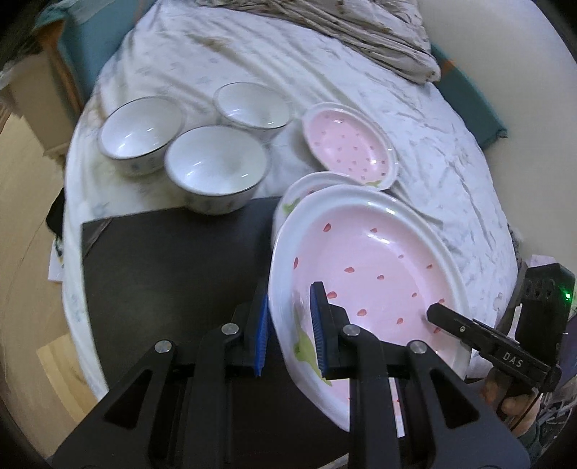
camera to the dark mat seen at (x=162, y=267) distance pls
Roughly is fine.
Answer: 21 cm.
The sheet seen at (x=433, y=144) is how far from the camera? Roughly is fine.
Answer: 51 cm.
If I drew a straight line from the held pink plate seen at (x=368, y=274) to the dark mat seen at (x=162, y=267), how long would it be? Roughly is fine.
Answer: 20 cm.
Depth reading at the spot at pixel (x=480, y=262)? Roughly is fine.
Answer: 41 cm.
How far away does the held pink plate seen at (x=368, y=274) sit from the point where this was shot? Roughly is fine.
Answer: 16 cm.
